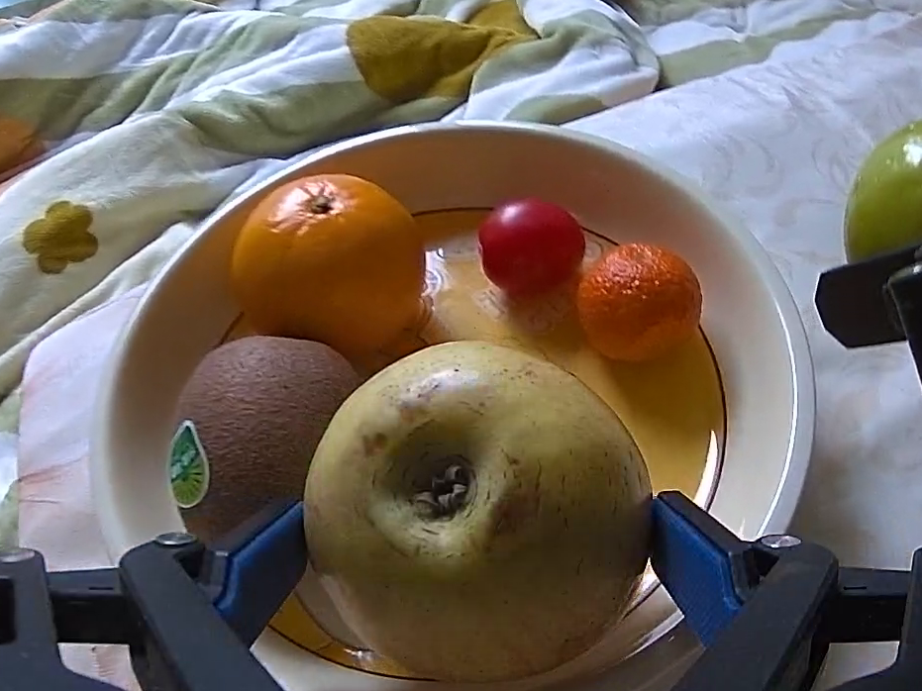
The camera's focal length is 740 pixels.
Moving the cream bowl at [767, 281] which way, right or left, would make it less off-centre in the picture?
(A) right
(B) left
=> (B)
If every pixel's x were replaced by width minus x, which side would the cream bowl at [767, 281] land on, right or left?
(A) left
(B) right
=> (A)
